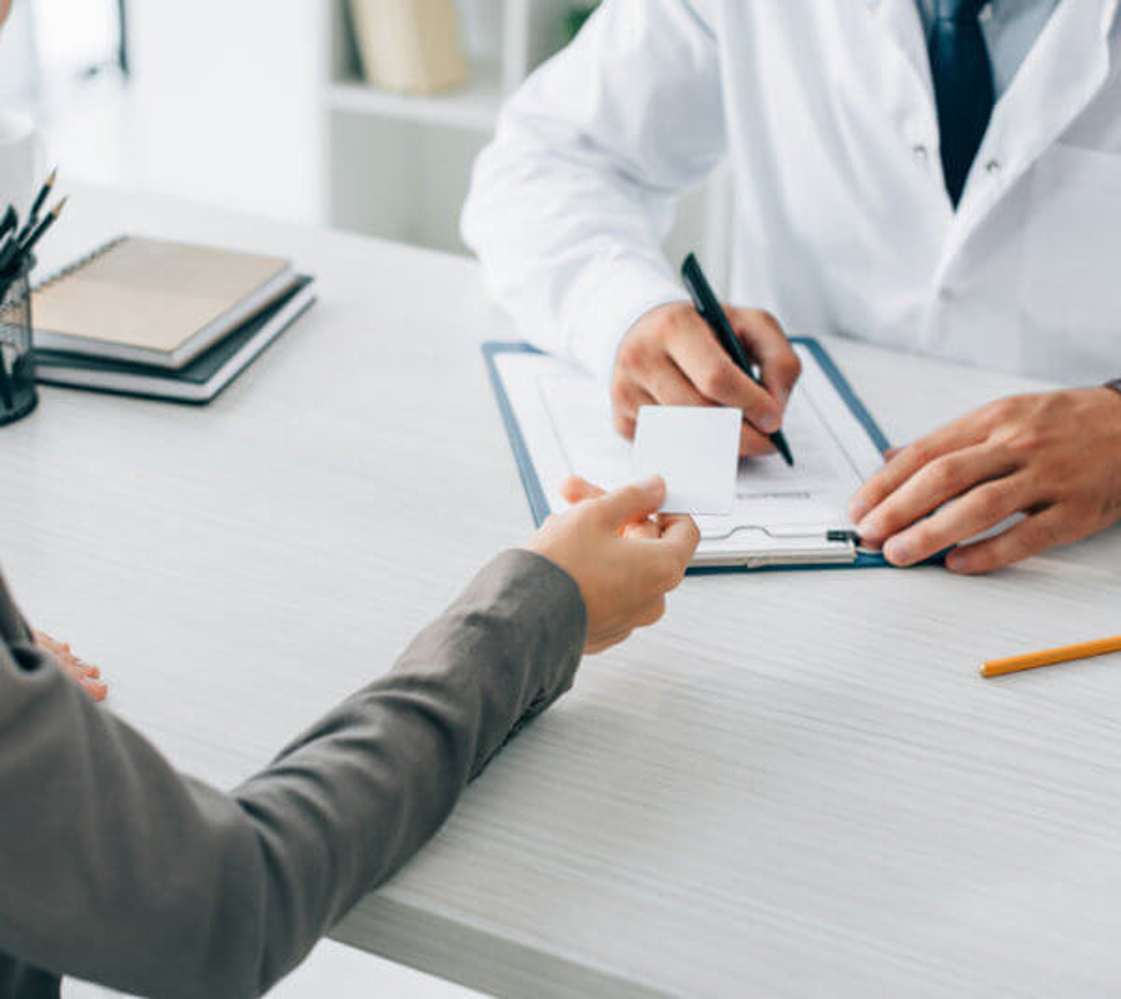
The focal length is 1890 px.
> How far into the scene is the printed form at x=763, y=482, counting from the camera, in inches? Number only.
43.6
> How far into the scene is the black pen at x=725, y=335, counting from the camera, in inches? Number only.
45.6
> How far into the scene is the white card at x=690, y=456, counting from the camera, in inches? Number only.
41.5
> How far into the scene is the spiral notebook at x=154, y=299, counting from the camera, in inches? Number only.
47.9
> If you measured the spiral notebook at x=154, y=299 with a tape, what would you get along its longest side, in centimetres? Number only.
17.2
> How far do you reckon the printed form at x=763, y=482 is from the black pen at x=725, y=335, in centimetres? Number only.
10.5
